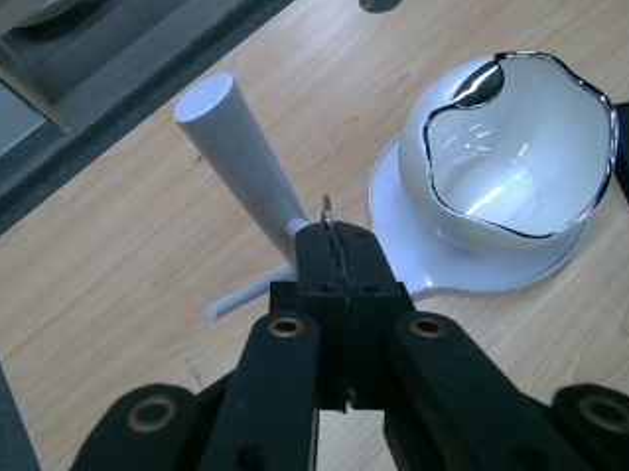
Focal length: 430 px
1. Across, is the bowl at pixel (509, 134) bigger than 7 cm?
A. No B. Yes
B
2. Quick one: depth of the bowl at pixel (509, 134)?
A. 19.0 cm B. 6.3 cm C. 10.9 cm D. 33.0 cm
D
